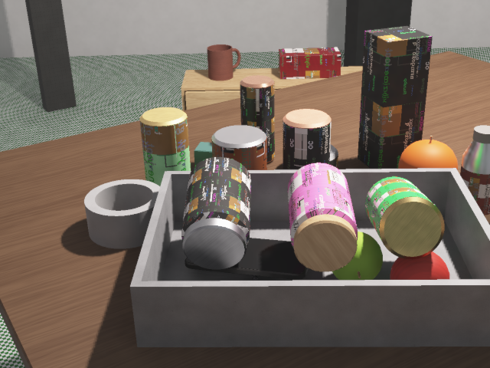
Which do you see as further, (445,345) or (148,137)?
(148,137)

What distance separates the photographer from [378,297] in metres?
0.656

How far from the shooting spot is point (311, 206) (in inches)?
27.77

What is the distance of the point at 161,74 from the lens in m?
3.653

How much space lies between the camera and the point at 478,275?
756 millimetres

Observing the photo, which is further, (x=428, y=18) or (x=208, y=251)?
(x=428, y=18)

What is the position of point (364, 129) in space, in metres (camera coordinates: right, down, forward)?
(0.185, -0.085, 1.051)

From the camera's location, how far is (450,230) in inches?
34.30

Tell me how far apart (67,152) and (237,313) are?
1.914ft

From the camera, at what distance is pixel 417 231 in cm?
68.8

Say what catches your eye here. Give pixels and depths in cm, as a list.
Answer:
- jar (321, 218): 68.7 cm

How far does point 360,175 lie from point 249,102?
0.238 m

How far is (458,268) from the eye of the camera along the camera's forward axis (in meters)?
0.799

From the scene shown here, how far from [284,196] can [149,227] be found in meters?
0.210

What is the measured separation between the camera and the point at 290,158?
3.047 feet

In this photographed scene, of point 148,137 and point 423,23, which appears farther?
point 423,23

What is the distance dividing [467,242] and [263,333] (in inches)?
11.16

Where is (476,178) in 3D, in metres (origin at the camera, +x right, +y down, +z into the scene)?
(0.297, -0.007, 0.864)
